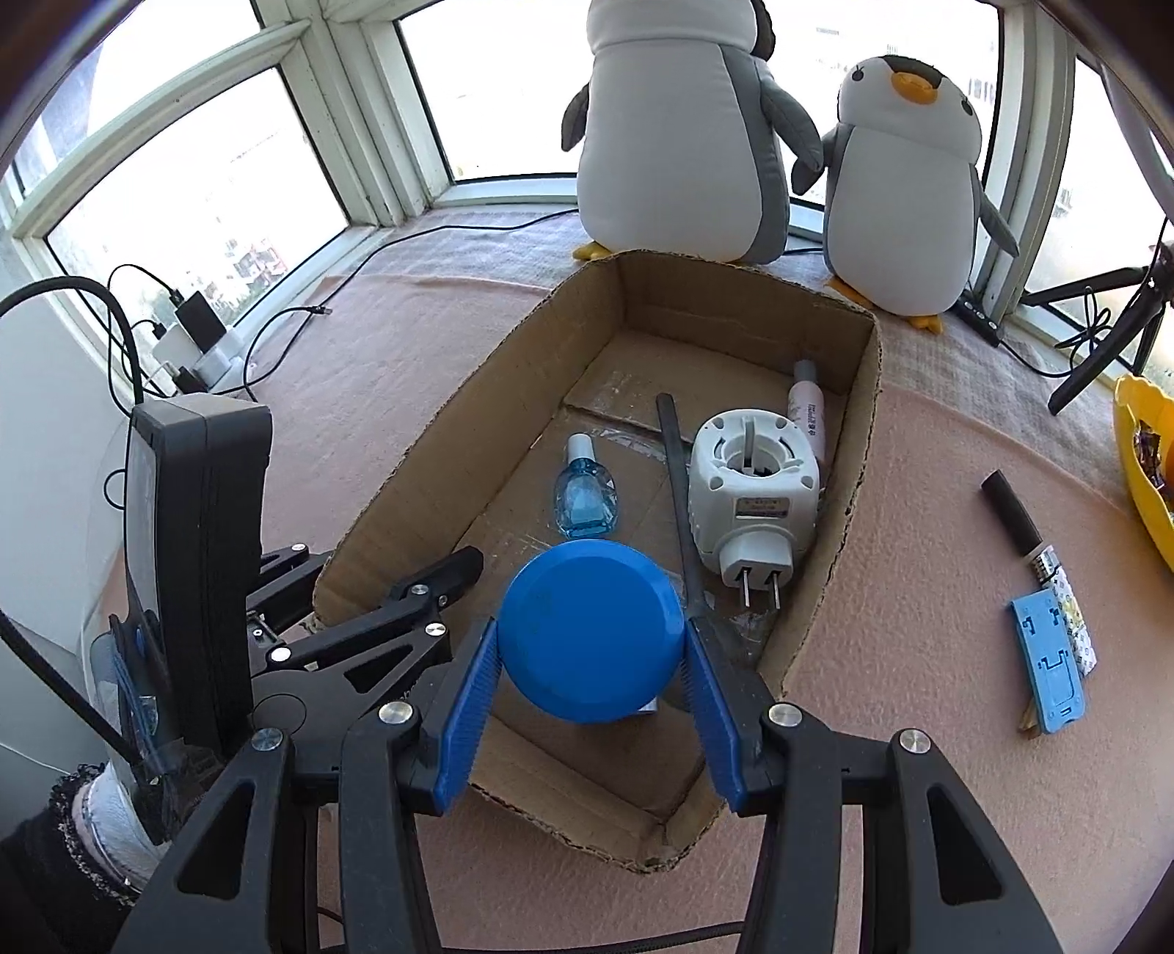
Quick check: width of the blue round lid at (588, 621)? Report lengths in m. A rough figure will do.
About 0.05m

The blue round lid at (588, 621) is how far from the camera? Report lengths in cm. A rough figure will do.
About 11cm

